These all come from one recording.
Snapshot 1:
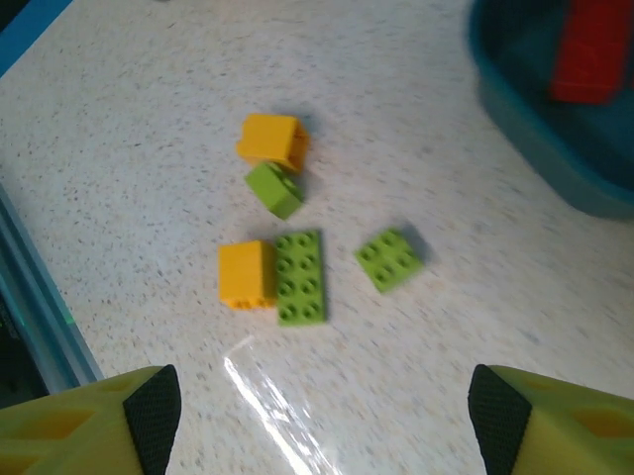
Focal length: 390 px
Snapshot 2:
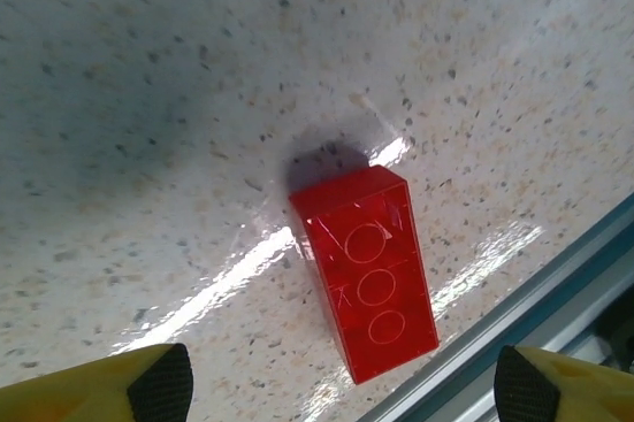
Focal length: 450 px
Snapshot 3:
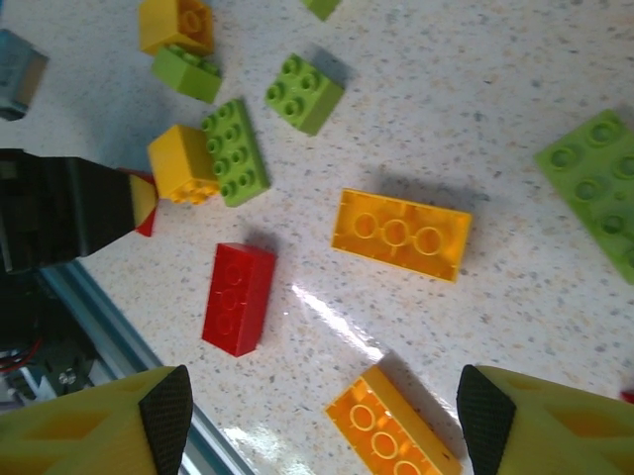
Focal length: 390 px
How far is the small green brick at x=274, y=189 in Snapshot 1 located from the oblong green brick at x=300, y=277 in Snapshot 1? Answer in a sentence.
The direct distance between the small green brick at x=274, y=189 in Snapshot 1 and the oblong green brick at x=300, y=277 in Snapshot 1 works out to 6.1 cm.

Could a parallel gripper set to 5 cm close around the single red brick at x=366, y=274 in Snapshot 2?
yes

